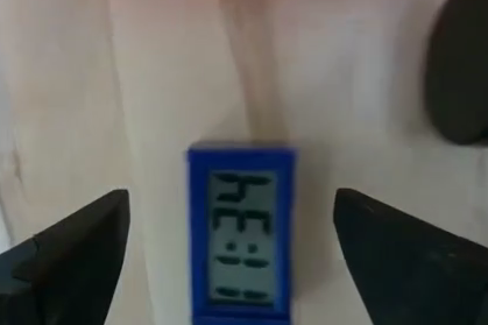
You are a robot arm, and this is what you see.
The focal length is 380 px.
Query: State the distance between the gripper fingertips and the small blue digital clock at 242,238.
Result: About 0.020 m from the small blue digital clock at 242,238.
